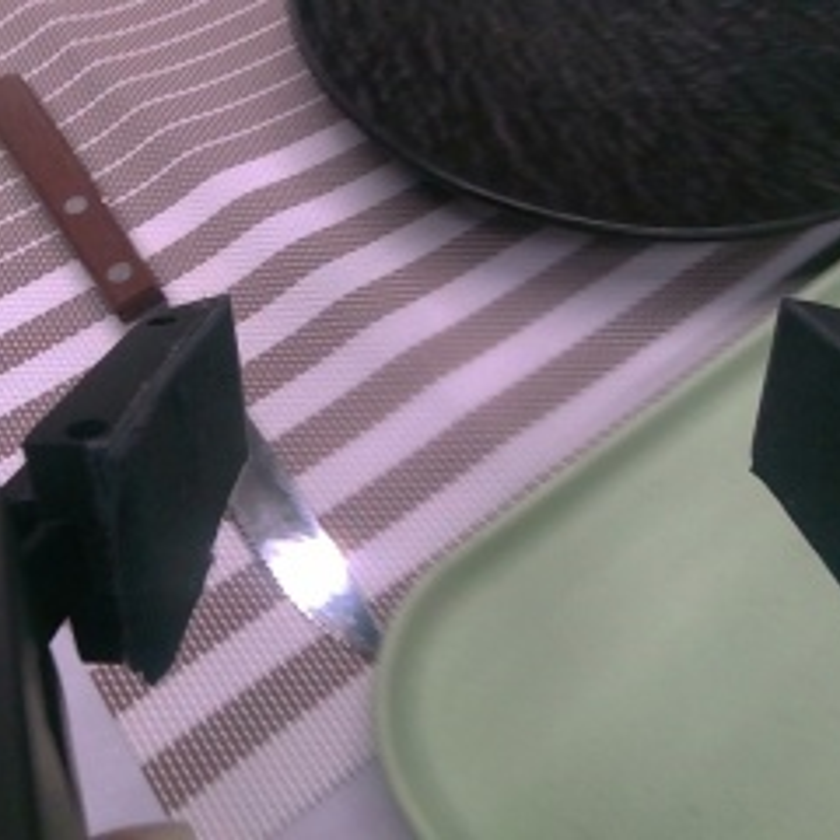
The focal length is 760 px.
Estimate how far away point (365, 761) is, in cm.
15.0
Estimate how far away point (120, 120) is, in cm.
22.4
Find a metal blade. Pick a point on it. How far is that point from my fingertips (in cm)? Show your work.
Where the fingertips would meet: pixel (488, 387), depth ≈ 10.8 cm
Metal blade: pixel (292, 547), depth ≈ 16.9 cm
Ahead = object depth − fingertip depth = 16.9 − 10.8 = 6.1 cm
Right of the fingertips ≈ -4.1 cm
Down from the fingertips ≈ 3.3 cm
Total distance = √(ahead² + right² + down²) = √(6.1² + (-4.1)² + 3.3²) = 8.1 cm
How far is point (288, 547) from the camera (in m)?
0.169
